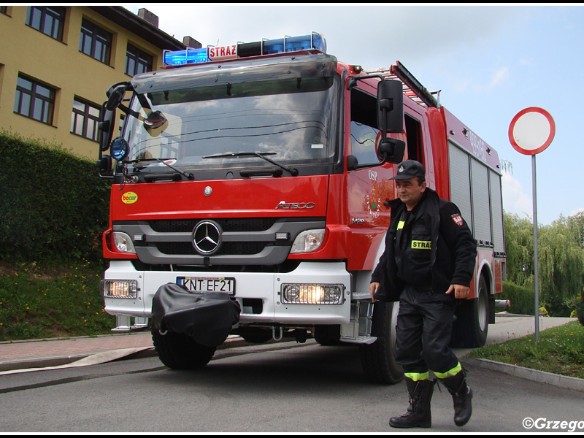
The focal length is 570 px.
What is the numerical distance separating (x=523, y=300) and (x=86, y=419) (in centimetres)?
2723

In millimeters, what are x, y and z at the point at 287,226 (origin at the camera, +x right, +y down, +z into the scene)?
(-40, 64, 4763)

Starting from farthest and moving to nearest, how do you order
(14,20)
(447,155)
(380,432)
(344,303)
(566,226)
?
(566,226), (14,20), (447,155), (344,303), (380,432)

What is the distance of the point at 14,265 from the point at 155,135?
25.3 feet

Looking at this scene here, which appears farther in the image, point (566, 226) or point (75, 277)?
point (566, 226)

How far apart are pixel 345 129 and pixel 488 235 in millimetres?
4866

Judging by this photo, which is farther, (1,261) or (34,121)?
(34,121)

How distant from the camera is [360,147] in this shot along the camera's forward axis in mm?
5108

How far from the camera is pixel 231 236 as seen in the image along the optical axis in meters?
4.90

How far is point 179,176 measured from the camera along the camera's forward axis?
5130 millimetres

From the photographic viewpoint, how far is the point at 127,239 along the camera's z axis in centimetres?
534

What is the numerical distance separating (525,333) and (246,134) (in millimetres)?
8140

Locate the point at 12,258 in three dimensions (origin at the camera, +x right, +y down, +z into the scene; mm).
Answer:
(-5687, 810, 11613)

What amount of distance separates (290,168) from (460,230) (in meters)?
1.58

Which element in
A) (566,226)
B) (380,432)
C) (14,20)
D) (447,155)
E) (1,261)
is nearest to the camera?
(380,432)

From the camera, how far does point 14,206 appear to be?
37.5 ft

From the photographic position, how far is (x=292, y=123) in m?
5.00

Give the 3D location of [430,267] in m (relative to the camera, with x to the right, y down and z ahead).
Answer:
(0.96, 0.34, 3.93)

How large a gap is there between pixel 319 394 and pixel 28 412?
7.58ft

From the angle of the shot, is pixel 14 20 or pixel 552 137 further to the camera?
pixel 14 20

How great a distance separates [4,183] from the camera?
36.8ft

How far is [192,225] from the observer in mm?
5069

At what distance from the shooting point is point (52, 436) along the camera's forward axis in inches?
139
